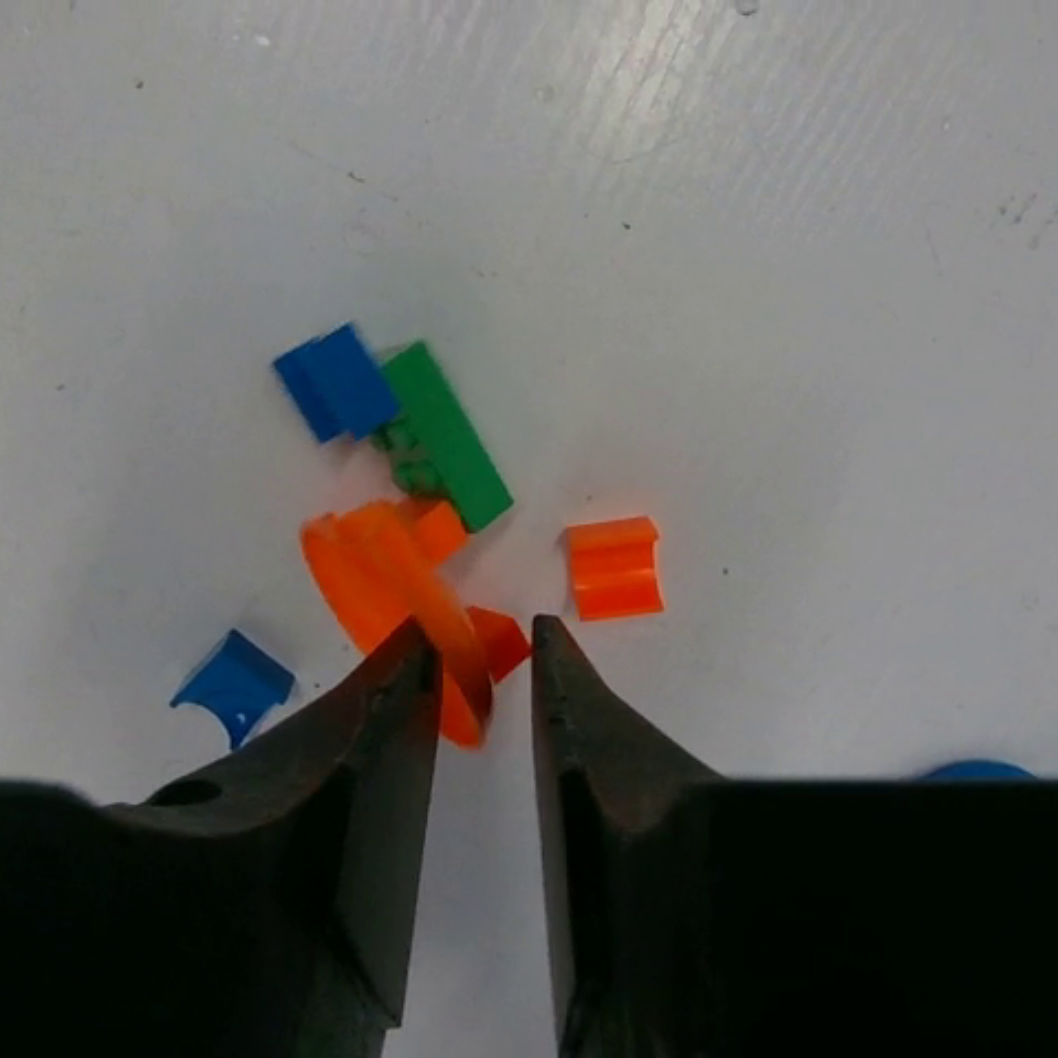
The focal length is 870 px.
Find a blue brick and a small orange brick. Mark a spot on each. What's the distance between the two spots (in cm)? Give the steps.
Blue brick: pixel (336, 380), depth ≈ 14.1 cm
Small orange brick: pixel (613, 567), depth ≈ 15.9 cm
Difference across the image ≈ 5.7 cm
Depth difference = 15.9 - 14.1 = 1.8 cm
Straight-line distance = √(difference across the image² + depth difference²) = √(5.7² + 1.8²) = 6.0 cm
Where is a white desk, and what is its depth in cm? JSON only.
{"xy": [893, 265], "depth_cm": 14.9}
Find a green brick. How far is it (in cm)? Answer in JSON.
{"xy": [452, 452], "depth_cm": 14.7}
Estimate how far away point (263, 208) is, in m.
0.141
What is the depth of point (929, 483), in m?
0.162
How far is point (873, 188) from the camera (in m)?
0.144
